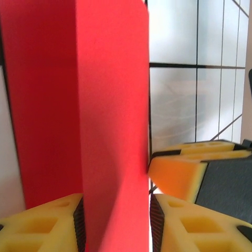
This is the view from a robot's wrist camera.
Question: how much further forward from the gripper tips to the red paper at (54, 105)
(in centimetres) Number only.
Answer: 0.8

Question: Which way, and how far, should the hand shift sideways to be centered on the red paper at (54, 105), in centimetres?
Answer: left: 2.6

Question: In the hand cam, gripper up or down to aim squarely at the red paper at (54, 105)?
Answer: up

